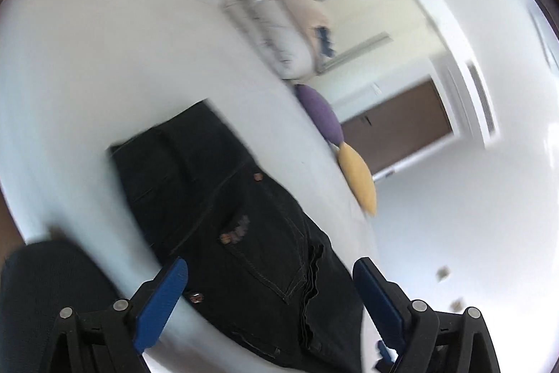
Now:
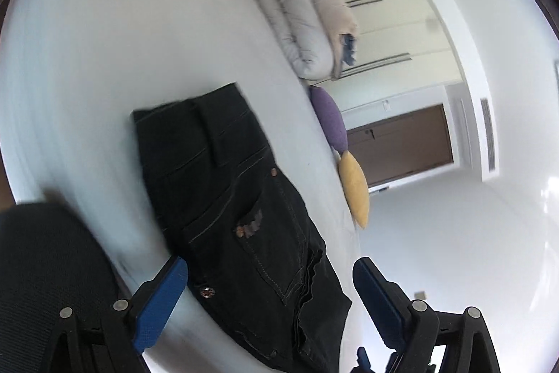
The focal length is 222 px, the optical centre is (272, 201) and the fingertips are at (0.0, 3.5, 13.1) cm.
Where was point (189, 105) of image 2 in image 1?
[155, 131]
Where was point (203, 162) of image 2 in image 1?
[174, 180]
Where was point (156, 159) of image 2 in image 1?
[132, 185]
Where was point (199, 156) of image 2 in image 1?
[169, 175]
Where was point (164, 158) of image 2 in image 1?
[140, 182]
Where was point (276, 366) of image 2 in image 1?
[285, 364]
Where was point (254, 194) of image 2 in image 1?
[236, 201]
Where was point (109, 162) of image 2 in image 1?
[95, 194]
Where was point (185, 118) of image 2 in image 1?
[153, 144]
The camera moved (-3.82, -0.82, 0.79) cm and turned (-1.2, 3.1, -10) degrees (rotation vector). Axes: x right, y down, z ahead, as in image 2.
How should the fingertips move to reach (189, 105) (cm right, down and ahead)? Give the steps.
Same point in image 1: (155, 131)
Lens distortion: too large to triangulate
Estimated depth ~ 19.7 cm
Right of the camera ~ -8.4 cm
Down from the camera ~ -9.7 cm
Offset = (right, down, depth) - fingertips = (-8.4, -9.7, 19.7) - (0.0, 3.5, 13.1) = (-8.4, -13.2, 6.6) cm
Would the fingertips close on that exact spot? no
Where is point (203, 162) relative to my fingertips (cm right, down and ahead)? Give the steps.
Same point in image 1: (174, 180)
Lens distortion: too large to triangulate
Estimated depth ~ 20.0 cm
Right of the camera ~ -6.5 cm
Down from the camera ~ -3.7 cm
Offset = (right, down, depth) - fingertips = (-6.5, -3.7, 20.0) - (0.0, 3.5, 13.1) = (-6.5, -7.2, 6.9) cm
Would the fingertips close on that exact spot? no
